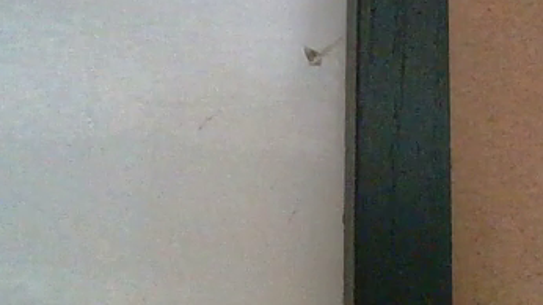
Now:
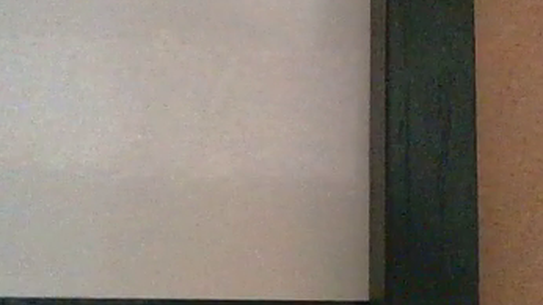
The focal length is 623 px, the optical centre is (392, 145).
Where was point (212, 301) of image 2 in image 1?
out of view
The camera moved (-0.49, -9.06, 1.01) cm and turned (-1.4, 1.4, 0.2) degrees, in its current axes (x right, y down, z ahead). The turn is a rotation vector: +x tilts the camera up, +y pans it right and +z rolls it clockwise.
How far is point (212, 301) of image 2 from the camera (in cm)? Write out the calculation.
Match in image 1: out of view, so can't triangulate
Depth ≈ 10.2 cm
